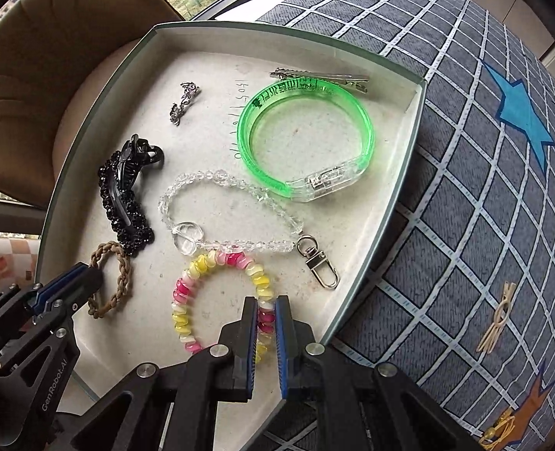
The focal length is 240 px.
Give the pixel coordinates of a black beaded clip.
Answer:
[128, 212]

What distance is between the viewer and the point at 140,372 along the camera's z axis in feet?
0.183

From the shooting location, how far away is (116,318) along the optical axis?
0.138 metres

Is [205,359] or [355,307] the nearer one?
[205,359]

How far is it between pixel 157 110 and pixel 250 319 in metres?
0.163

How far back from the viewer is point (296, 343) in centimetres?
7.9

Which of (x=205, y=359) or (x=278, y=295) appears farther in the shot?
(x=278, y=295)

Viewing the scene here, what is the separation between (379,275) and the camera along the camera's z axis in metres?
0.125

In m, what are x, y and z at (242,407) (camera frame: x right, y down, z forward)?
(-0.022, 0.119, 0.121)

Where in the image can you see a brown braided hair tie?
[121, 285]

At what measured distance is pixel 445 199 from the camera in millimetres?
123

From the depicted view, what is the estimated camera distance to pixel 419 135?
0.426ft

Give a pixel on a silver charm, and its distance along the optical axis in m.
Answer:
(185,100), 0.146 m

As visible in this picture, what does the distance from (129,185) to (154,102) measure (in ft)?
0.243

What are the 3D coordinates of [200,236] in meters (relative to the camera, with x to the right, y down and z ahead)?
(-0.045, 0.006, 0.135)

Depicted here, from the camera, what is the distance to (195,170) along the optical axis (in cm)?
14.0

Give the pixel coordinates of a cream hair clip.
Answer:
(500, 317)

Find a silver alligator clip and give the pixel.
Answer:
(320, 77)

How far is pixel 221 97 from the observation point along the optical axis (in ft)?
0.473

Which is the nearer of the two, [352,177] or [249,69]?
[352,177]

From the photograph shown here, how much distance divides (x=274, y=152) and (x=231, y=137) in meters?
0.030

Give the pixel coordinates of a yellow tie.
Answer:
[498,433]
